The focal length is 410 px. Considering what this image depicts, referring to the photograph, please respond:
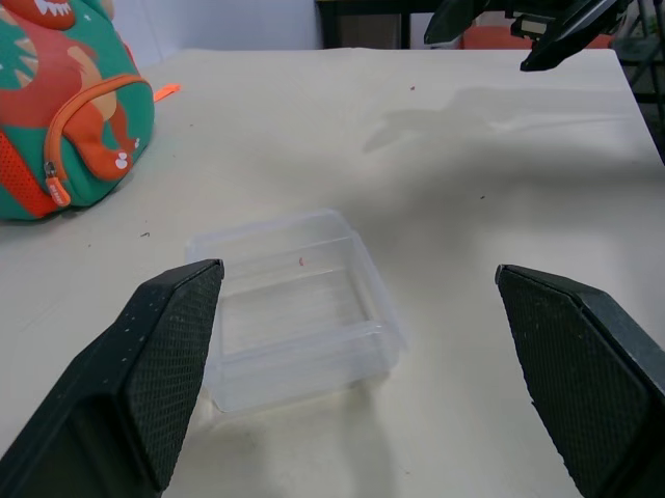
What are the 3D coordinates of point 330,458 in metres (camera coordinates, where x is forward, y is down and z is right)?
(0.176, 0.090, -0.001)

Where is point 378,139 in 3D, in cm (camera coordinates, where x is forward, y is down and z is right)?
(42.1, -11.5, 4.7)

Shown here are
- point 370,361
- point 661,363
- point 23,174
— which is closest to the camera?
point 661,363

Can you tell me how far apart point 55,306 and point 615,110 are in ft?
1.755

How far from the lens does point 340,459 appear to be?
175 mm

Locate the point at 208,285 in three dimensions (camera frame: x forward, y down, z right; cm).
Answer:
(9.3, 0.8, -2.8)

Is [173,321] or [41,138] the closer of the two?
[173,321]

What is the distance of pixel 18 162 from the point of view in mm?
305

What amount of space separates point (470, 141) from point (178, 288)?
0.376m

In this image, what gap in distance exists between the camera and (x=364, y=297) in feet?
0.818

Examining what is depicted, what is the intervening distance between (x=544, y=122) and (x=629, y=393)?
0.419 m

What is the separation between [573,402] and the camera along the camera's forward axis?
0.238 feet

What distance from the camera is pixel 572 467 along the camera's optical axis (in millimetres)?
73

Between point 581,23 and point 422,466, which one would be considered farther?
point 581,23

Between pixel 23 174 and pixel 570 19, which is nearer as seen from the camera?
pixel 570 19

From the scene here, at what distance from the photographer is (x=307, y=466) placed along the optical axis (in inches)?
6.83

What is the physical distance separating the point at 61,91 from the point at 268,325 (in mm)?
260

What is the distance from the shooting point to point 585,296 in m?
0.073

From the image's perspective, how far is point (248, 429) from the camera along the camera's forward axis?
0.189 m

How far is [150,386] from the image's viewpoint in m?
0.064

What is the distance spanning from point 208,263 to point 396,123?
1.289 feet

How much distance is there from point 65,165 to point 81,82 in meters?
0.071

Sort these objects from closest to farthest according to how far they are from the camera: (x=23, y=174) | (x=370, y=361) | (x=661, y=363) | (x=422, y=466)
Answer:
(x=661, y=363), (x=422, y=466), (x=370, y=361), (x=23, y=174)
